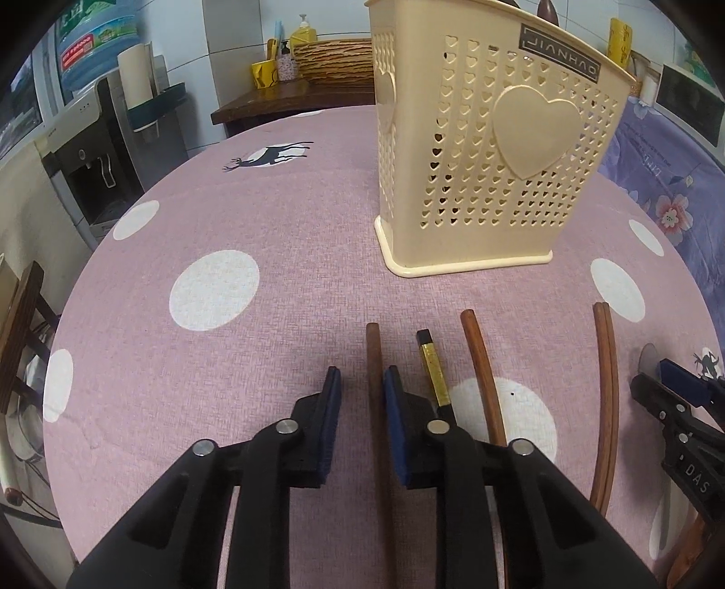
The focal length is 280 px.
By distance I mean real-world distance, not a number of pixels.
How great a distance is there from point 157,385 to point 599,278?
12.90 inches

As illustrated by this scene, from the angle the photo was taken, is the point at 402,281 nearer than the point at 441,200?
No

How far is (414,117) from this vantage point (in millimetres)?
90

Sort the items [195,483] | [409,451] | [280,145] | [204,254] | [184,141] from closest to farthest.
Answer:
[195,483] < [409,451] < [204,254] < [280,145] < [184,141]

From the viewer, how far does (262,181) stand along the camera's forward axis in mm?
246

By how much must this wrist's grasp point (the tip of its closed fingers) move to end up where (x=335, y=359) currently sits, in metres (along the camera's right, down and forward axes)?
(-0.014, -0.007, 0.007)

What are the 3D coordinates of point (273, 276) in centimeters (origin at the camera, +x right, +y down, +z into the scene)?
(-5.7, -1.7, 17.1)

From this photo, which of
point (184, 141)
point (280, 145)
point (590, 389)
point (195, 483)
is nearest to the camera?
point (195, 483)

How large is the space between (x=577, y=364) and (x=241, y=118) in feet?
2.90

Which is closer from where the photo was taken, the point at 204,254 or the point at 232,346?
the point at 232,346

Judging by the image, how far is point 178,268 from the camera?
17.9 cm

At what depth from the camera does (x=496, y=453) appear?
0.216 ft

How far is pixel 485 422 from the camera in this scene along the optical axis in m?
0.12

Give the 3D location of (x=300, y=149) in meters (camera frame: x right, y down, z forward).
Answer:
(-0.076, -0.186, 0.291)

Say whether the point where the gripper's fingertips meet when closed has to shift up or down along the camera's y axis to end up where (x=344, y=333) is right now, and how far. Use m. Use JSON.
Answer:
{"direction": "up", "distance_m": 0.019}

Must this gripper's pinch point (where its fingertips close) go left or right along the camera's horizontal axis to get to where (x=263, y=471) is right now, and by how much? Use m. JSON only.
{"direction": "left", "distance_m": 0.025}

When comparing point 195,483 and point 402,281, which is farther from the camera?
point 402,281

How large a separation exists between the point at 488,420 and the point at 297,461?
0.300 ft

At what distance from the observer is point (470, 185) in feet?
0.39

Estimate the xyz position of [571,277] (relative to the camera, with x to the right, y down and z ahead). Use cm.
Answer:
(16.0, -2.1, 16.9)

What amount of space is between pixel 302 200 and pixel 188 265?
0.11 m

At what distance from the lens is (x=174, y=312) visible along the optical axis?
0.15 metres

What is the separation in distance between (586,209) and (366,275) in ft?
0.92

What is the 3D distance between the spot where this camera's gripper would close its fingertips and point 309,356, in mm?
29

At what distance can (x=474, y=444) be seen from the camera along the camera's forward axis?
0.07 m

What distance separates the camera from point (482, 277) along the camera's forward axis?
0.17 meters

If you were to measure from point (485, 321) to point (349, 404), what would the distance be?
88 millimetres
